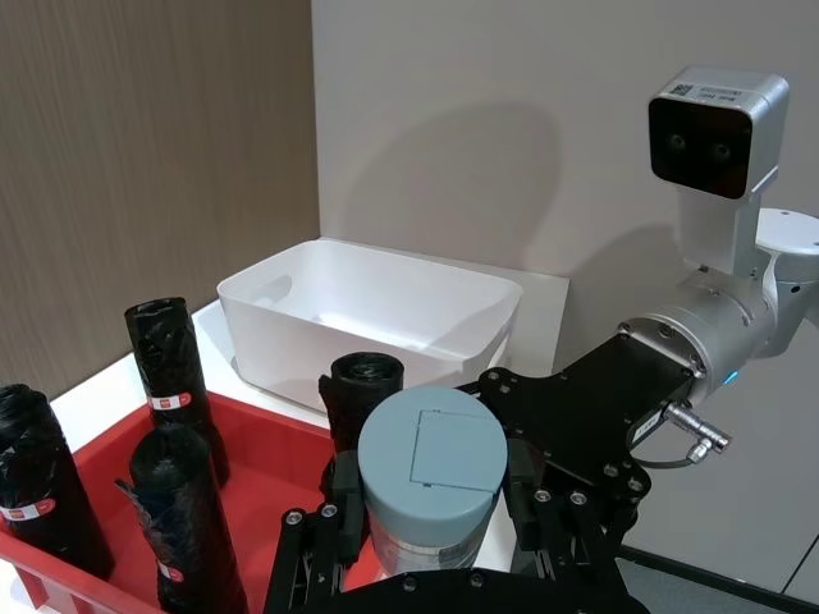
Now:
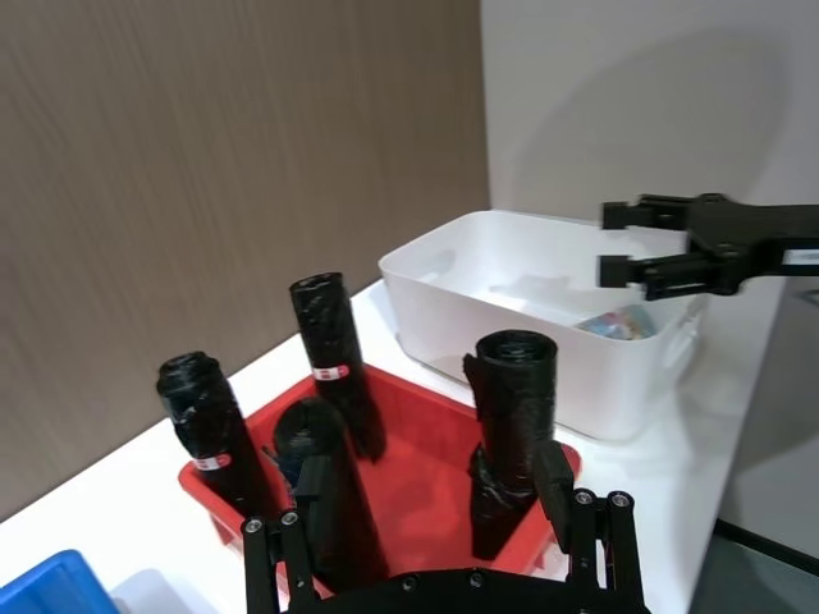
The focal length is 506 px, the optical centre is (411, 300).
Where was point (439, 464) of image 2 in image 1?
[285, 486]
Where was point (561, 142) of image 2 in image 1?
[388, 179]
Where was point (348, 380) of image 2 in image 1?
[190, 408]
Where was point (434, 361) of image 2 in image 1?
[274, 385]
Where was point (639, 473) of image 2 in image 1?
hidden
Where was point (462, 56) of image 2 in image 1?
[297, 89]
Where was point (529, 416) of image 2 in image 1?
hidden
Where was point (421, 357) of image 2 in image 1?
[260, 382]
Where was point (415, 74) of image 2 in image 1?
[251, 100]
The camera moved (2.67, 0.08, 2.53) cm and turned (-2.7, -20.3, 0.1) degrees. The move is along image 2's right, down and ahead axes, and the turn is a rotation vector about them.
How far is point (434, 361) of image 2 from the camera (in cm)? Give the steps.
In image 1: (274, 385)
Lens distortion: small
Without the rotation = (274, 385) rotated by (2.7, 20.3, -0.1) degrees = (457, 358)
Disparity in x = 457 - 434 = 23 px
Pixels from centre = 457 - 411 = 46 px
Depth = (focal length * move right - pixels from centre * move ahead) / disparity = (506 * 2.67 - 46 * 2.53) / 23 = (1351.02 - 116.38) / 23 = 1234.64 / 23 = 53.7 cm
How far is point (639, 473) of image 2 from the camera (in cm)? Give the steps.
In image 1: hidden, so can't triangulate
Estimated depth: about 39.9 cm
